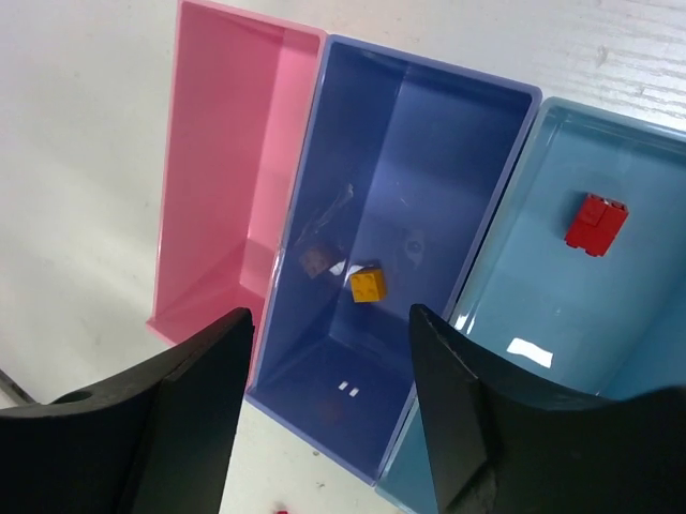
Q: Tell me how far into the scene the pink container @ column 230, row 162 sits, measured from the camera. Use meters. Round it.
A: It's roughly 0.24 m from the lens.
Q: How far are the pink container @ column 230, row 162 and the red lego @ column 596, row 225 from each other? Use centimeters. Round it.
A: Straight line: 18 cm.
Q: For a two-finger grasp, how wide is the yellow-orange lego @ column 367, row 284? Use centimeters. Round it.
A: I'd put it at 2 cm.
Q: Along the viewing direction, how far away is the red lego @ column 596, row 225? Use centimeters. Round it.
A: That's 17 cm.
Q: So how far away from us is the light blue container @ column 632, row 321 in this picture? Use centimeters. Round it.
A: 18 cm.
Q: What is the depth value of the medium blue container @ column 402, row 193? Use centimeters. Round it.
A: 22 cm or so.
